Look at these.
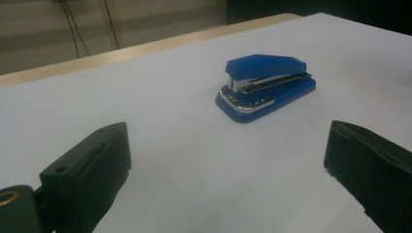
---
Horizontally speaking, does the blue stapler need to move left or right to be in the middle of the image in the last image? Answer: left
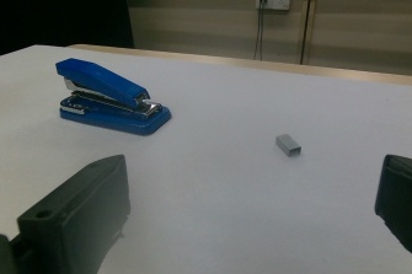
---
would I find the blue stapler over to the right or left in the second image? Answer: left
